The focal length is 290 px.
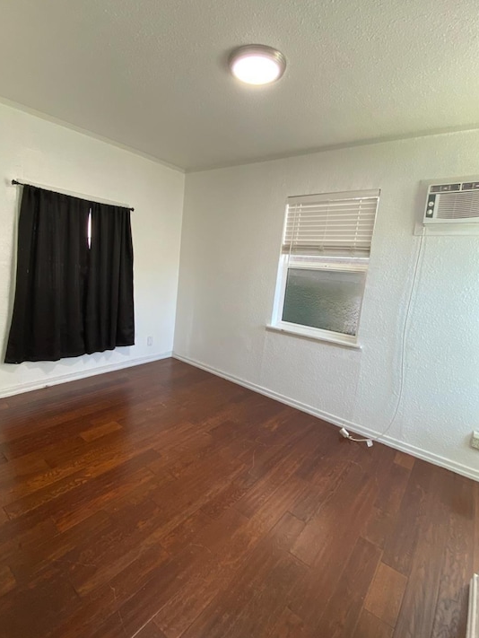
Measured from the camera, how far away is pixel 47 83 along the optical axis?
1866 mm

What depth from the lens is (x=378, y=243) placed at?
2.45 metres

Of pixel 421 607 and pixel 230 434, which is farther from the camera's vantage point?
pixel 230 434

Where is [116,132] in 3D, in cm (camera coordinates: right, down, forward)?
(-117, -177, 261)

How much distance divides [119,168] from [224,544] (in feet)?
10.9

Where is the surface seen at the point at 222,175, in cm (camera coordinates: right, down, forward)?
(-22, -171, 337)

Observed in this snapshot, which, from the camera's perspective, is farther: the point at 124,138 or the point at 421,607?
the point at 124,138

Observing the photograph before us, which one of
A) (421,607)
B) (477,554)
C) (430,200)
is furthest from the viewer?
(430,200)

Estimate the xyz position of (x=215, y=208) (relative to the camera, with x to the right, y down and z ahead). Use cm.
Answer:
(-30, -135, 345)

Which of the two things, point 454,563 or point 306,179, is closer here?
point 454,563

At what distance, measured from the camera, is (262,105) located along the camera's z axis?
196 centimetres

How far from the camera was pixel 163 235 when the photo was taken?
142 inches

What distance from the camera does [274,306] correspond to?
3.10 m

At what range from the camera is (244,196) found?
321 cm

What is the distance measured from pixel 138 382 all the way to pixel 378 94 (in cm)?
317

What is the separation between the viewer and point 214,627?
3.83ft

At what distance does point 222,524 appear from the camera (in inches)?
63.2

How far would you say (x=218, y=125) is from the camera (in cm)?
231

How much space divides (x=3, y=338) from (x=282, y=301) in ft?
8.63

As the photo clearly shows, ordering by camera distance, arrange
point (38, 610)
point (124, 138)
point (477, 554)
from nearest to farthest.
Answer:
point (38, 610) < point (477, 554) < point (124, 138)

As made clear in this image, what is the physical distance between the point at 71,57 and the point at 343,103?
5.59ft

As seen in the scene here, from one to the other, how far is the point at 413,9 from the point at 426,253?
1498mm

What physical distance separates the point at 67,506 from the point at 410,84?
302cm
